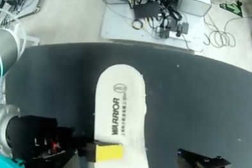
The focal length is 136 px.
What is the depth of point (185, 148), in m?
0.340
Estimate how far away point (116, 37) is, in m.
0.952
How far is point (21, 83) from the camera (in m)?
0.406
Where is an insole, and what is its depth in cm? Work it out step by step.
Pixel: (119, 134)
Edge pixels: (94, 139), (144, 136)
Apparent span = sqrt((144 - 94)**2 + (139 - 136)**2) = 50 px
Physical span ~ 7.0 cm
Distance from the camera = focal length * physical span / apparent span = 136 * 7.0 / 50 = 19.0 cm
